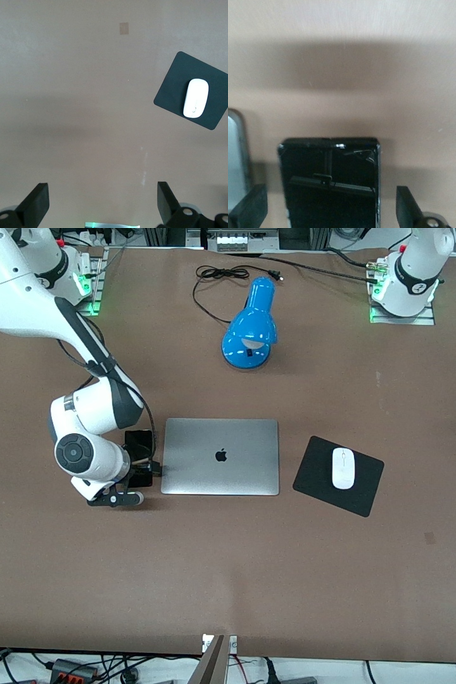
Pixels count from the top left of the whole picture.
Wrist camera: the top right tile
Lining my fingers up with the phone at <331, 192> takes a sideways move of 1 millimeter to the left.
